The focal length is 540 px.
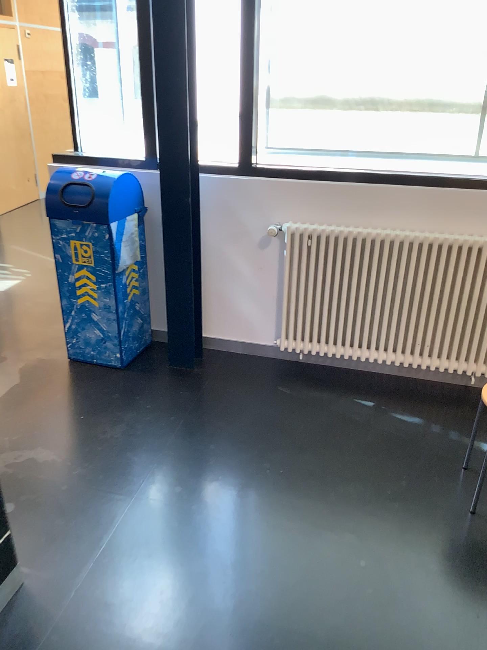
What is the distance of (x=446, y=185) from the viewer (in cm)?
265

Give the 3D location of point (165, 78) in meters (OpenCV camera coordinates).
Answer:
(-0.36, -1.10, 2.49)

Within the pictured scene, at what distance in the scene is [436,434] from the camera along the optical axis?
2576 millimetres

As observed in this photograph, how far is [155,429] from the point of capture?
8.46ft

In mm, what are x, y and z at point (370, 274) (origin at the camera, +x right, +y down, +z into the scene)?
(674, -230, 2846)

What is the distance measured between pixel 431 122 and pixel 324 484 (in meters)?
1.84

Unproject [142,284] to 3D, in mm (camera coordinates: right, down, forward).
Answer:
(-591, -197, 3178)

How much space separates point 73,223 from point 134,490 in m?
1.40

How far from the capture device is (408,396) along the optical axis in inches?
114

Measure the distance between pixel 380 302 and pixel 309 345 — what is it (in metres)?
0.48

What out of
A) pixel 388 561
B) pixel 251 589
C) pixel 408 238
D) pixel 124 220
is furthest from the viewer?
pixel 124 220

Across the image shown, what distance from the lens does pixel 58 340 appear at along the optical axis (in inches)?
133

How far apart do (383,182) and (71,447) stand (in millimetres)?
1970

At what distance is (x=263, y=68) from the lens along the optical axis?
2801 mm

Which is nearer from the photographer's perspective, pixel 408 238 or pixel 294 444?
pixel 294 444

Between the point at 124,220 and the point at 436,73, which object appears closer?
the point at 436,73

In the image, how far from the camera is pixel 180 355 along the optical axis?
10.1 feet

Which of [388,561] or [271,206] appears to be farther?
[271,206]

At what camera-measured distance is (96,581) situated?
1800 millimetres

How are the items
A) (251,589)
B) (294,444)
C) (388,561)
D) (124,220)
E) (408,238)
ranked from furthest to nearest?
(124,220) → (408,238) → (294,444) → (388,561) → (251,589)

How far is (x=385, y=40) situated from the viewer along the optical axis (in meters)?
2.62

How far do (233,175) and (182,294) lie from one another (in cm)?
70

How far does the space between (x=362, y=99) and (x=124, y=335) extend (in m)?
1.82
